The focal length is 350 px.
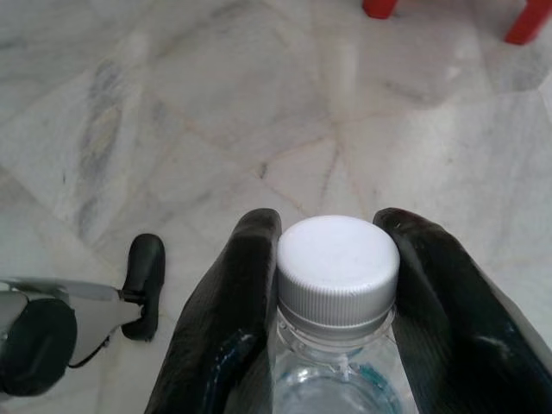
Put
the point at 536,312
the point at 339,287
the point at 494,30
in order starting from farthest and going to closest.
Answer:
1. the point at 494,30
2. the point at 536,312
3. the point at 339,287

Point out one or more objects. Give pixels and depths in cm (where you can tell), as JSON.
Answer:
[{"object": "pale marble floor", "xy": [216, 113], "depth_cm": 74.6}, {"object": "clear plastic bottle", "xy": [338, 379]}]

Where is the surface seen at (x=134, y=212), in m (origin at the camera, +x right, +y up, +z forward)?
(-0.290, -0.019, 0.721)

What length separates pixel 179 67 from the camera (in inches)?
31.20

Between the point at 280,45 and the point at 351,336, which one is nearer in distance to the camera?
the point at 351,336

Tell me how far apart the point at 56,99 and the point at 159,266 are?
1.628 ft

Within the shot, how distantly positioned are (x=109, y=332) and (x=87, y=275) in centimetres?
27.0

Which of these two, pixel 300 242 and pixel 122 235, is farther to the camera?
pixel 122 235

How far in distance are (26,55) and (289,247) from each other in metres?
1.071

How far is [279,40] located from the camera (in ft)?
2.556

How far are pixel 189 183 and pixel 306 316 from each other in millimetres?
676

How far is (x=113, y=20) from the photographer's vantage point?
0.862 meters

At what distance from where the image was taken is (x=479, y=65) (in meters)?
0.740

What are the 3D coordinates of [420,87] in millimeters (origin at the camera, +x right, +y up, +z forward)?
(307, 245, 735)

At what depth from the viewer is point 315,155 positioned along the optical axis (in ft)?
2.336

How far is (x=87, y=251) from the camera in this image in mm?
717

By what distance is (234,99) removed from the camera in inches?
29.53

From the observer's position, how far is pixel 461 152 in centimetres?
70.2
